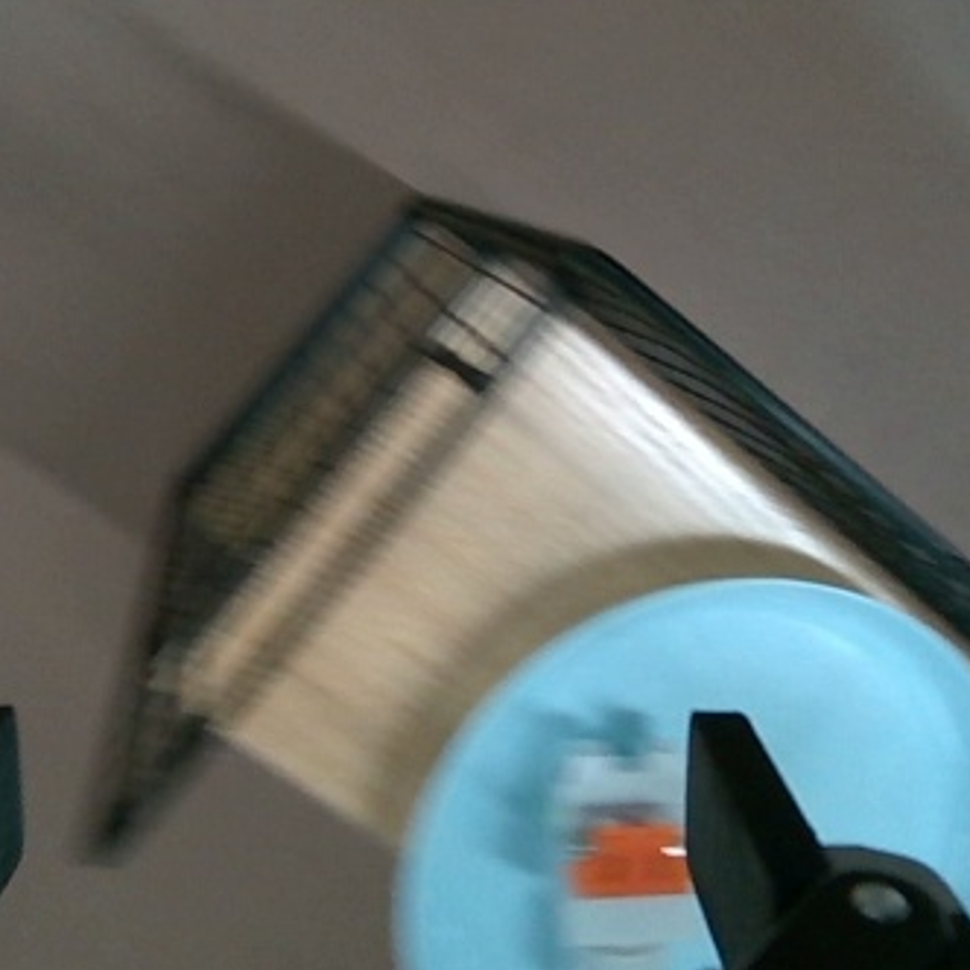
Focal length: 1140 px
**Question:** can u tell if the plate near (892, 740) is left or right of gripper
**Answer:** right

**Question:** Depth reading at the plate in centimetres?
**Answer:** about 31.8 centimeters

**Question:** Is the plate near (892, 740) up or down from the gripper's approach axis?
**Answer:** down

